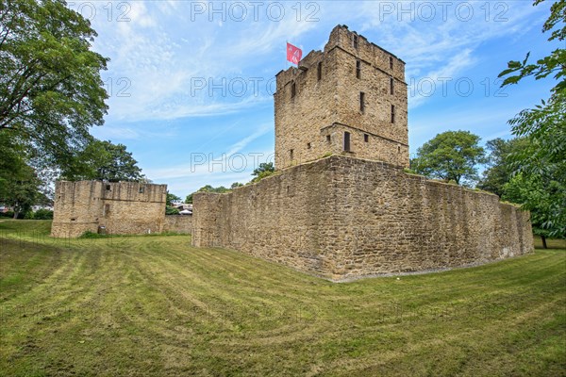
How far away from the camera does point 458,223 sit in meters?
12.3

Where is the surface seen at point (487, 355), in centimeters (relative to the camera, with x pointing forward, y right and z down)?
(405, 302, 248)

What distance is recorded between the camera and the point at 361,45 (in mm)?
19562

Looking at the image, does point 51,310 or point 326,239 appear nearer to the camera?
point 51,310

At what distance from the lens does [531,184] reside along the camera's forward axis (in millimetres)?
4840

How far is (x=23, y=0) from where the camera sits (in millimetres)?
10445

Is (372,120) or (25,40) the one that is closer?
(25,40)

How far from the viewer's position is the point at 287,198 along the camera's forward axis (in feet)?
37.3

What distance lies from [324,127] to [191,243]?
1266 centimetres

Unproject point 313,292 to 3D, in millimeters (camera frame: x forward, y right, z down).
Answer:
(7246, 810, 2754)

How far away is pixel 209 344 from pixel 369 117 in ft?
61.2

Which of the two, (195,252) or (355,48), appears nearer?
(195,252)

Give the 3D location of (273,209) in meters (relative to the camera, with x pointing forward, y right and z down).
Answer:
(12.55, -0.45, 0.97)

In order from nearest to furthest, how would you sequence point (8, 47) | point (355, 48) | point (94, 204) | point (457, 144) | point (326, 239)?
point (326, 239) < point (8, 47) < point (355, 48) < point (94, 204) < point (457, 144)

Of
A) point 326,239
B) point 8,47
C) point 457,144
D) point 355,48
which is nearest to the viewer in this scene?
point 326,239

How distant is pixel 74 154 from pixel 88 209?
1591 cm

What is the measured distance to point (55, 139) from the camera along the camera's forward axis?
40.7 ft

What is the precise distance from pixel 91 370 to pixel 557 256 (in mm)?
23539

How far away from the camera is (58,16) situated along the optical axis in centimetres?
1213

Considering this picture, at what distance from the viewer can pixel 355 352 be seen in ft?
13.3

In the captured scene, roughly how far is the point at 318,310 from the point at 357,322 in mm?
922

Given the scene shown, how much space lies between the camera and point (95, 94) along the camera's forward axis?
41.1 ft

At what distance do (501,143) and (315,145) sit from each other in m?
34.8
